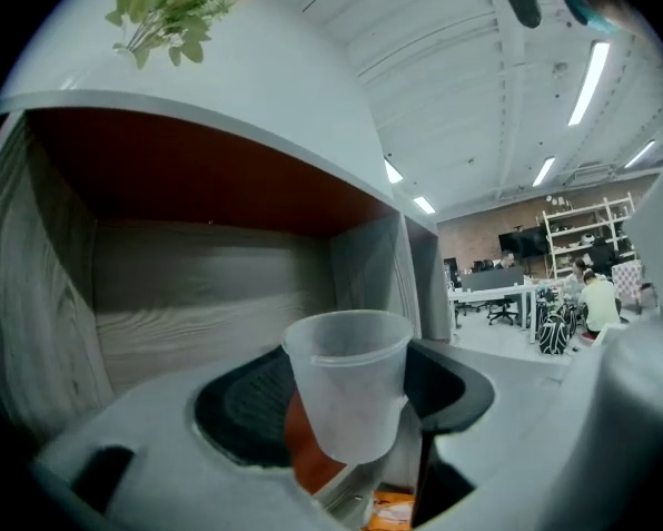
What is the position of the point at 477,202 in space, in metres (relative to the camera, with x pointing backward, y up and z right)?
(-3.610, 1.803, 4.108)

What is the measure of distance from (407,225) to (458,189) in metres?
4.376

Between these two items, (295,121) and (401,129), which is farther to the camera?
(401,129)

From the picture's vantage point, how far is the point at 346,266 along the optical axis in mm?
257

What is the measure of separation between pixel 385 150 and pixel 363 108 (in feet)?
6.312

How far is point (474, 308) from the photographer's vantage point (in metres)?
3.254

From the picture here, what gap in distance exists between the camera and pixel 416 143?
190.3cm

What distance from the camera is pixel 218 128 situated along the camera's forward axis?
0.202 feet

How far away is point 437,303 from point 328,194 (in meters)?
0.399

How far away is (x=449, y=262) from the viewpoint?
4227 millimetres

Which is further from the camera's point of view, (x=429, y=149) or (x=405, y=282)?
(x=429, y=149)

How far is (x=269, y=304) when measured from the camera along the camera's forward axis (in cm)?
19.6

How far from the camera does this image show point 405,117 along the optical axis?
148.5 centimetres

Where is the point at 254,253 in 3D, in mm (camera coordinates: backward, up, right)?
(-191, 14, -92)

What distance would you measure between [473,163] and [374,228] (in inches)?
144.03

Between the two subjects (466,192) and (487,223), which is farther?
(487,223)

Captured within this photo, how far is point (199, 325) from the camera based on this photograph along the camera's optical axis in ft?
0.452
